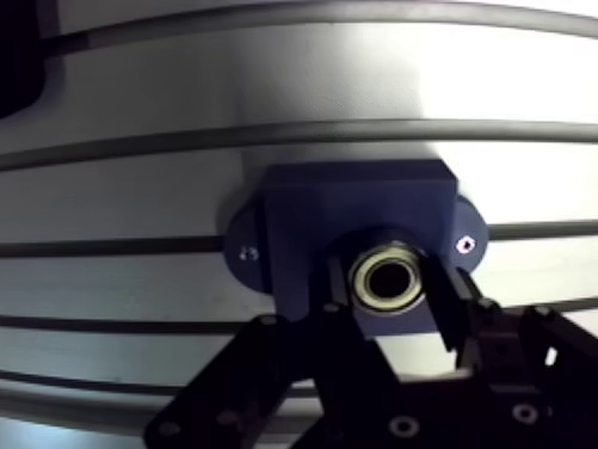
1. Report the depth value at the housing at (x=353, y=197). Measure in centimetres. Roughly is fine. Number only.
17
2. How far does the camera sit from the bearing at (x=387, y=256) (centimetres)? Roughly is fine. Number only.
17
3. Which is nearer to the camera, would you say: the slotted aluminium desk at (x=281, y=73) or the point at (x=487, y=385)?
point at (x=487, y=385)
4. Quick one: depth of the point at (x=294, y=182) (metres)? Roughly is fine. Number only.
0.17
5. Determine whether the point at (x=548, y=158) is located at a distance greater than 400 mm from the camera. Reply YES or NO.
NO
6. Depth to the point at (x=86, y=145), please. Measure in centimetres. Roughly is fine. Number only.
20
